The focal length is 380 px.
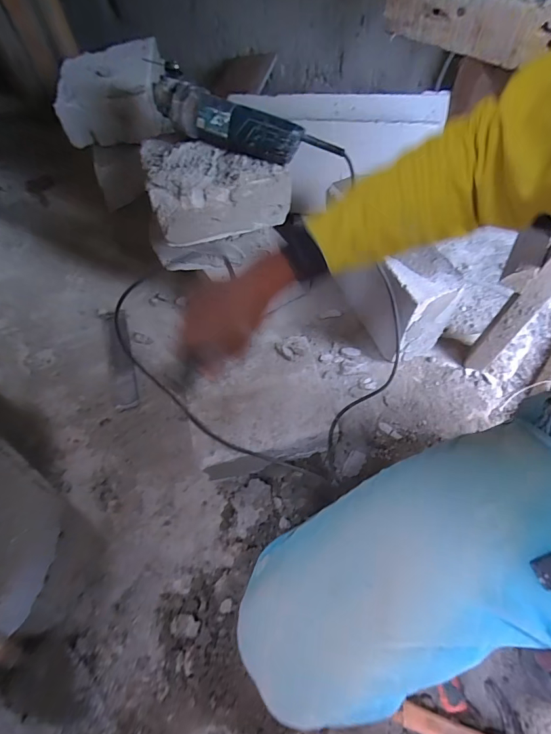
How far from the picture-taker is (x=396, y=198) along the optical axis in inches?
12.59

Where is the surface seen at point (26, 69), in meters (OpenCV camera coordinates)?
(-0.830, -0.994, 1.252)

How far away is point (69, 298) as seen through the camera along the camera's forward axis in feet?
2.985

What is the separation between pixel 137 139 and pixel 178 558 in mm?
893

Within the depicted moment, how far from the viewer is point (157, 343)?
2.747 ft

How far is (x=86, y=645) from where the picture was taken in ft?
1.791

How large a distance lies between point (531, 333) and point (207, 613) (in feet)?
2.691

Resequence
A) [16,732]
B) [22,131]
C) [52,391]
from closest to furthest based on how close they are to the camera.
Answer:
1. [16,732]
2. [52,391]
3. [22,131]

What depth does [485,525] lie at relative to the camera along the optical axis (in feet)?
0.993

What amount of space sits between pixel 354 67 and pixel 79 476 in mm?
1432

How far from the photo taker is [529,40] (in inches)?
14.80

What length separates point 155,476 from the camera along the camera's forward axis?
2.245 ft

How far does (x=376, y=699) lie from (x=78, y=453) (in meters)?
0.641

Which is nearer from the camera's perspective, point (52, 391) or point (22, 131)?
point (52, 391)

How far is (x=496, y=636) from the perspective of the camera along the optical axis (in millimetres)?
297

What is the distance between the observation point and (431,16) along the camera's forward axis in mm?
416

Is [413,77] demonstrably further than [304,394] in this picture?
Yes

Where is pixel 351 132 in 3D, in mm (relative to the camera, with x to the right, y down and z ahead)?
(172, -533, 854)

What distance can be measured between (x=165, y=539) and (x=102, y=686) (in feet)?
0.646

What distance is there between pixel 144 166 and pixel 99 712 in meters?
0.843

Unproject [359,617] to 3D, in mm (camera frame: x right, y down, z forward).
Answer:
(60, 177, 266)

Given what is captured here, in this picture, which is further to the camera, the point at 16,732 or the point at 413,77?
the point at 413,77

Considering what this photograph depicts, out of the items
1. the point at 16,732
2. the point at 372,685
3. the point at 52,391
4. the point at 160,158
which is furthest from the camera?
the point at 52,391
